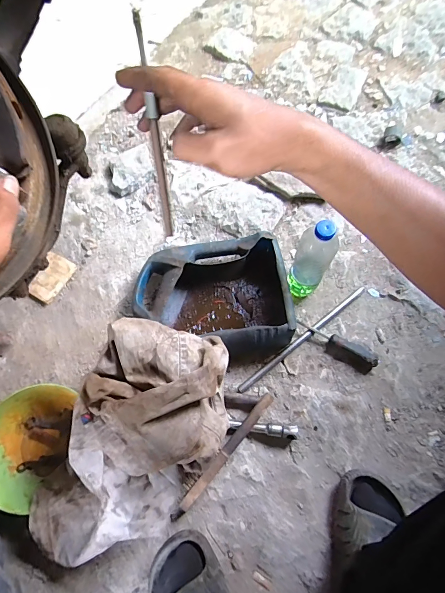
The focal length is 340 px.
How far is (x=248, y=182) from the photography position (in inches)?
32.81

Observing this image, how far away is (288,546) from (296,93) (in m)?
1.039

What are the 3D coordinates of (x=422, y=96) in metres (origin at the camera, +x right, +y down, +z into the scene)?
(0.530, -0.528, 0.898)

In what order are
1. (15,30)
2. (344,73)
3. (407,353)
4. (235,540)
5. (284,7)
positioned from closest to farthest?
(15,30), (235,540), (407,353), (344,73), (284,7)

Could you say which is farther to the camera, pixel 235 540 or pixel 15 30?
pixel 235 540

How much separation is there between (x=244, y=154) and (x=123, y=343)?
0.328 metres

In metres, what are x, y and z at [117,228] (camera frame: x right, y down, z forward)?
(-0.248, -0.161, 0.801)

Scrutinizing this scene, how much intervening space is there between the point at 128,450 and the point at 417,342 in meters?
0.575

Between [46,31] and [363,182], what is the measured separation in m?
1.314

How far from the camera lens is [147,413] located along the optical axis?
41.8cm

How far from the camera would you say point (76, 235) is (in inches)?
30.87

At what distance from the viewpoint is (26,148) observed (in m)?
0.302

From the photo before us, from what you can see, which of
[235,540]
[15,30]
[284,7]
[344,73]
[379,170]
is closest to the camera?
[379,170]

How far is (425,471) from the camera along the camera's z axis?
0.578 metres

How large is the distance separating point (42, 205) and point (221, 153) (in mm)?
182

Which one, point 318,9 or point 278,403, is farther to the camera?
point 318,9

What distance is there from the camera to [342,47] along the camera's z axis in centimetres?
96.3

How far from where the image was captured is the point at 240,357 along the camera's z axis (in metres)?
0.663

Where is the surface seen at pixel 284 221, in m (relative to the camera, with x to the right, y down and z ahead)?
(0.149, -0.179, 0.809)

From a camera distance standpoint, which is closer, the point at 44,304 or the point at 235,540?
the point at 235,540

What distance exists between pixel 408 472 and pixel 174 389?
17.70 inches

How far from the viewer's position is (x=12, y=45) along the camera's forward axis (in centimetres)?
49.3

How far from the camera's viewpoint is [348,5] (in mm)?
997
